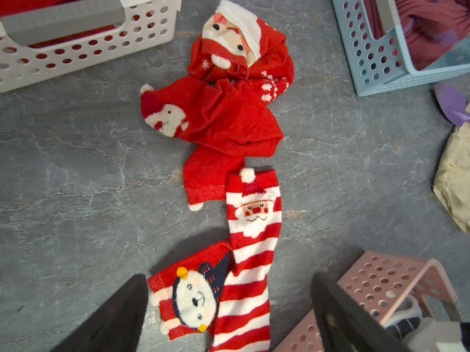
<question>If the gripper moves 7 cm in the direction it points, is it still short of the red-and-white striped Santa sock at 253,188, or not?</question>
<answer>Yes.</answer>
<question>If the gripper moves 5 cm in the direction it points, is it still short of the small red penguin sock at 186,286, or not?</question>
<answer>Yes.</answer>
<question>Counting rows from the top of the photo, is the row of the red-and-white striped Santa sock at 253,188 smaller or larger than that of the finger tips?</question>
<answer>Smaller.</answer>
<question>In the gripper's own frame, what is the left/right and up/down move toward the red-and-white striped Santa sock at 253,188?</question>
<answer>Right: 1.4 in, then down: 1.7 in.</answer>
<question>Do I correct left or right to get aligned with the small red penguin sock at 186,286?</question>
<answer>Left.</answer>
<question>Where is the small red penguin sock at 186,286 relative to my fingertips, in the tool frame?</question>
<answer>Left: 1.7 in, then down: 4.5 in, then forward: 3.1 in.</answer>
